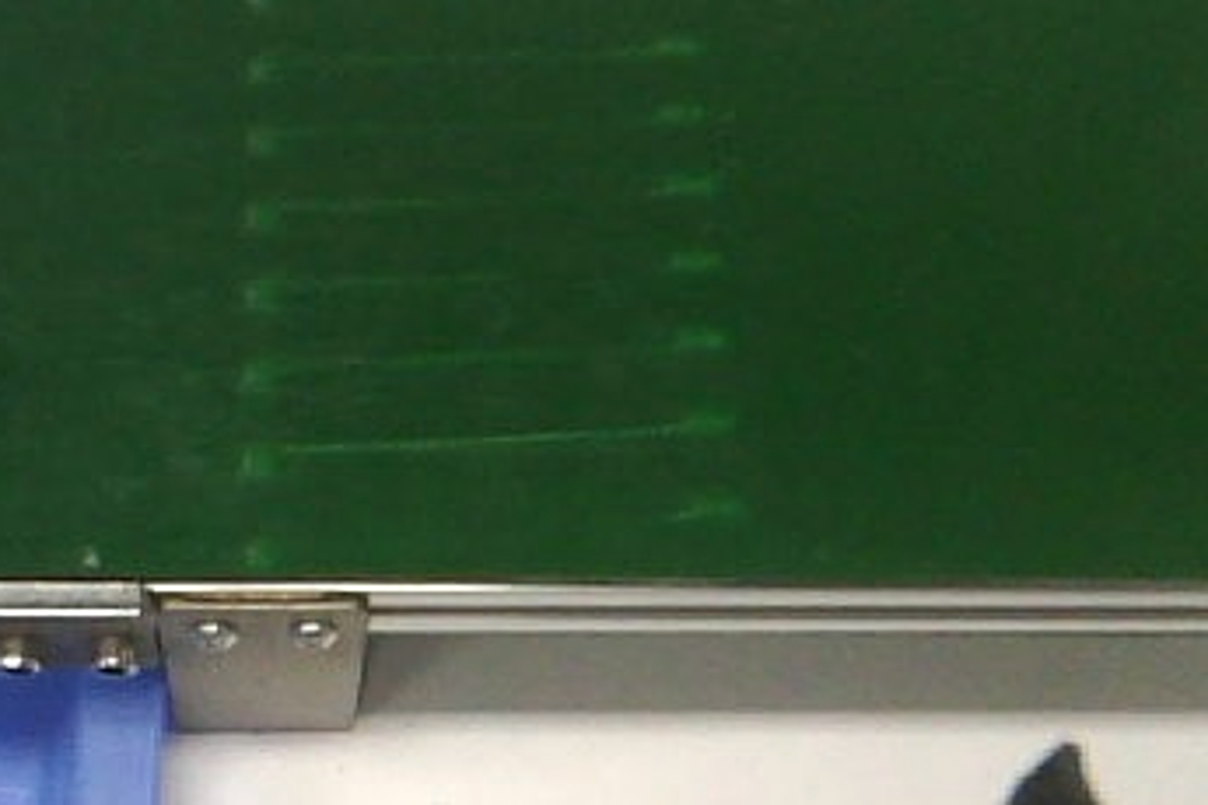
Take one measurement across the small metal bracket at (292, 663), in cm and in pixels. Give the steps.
Actual size ≈ 3.3 cm
Edges: (166, 663), (362, 663)
Size in the image = 362 - 166 = 196 px
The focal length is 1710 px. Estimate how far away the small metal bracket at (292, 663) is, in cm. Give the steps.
Depth = focal length · actual size / size in the image = 1710 · 3.3 / 196 = 28.8 cm
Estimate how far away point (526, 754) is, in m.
0.334
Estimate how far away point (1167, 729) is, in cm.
34.5
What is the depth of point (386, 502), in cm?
27.3
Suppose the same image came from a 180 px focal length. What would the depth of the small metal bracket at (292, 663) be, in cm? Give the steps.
Depth = focal length · actual size / size in the image = 180 · 3.3 / 196 = 3.0 cm
